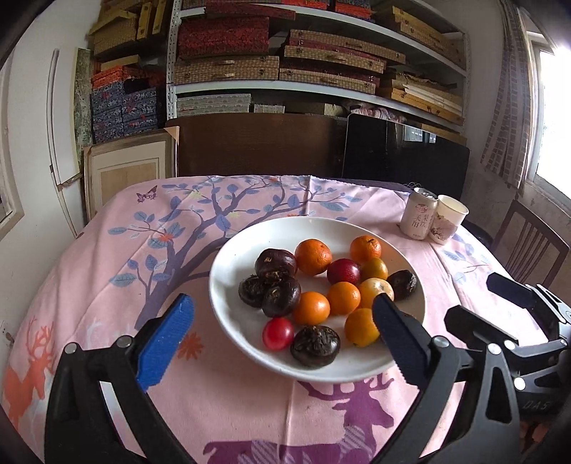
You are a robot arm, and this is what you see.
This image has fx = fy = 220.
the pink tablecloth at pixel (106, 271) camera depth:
24 centimeters
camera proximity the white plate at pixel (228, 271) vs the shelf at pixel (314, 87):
The white plate
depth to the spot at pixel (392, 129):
96 centimeters
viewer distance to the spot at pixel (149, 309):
21 centimeters
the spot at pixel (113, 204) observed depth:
40 centimeters
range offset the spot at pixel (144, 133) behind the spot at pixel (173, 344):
83 centimeters
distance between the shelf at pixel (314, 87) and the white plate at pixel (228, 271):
107 centimeters
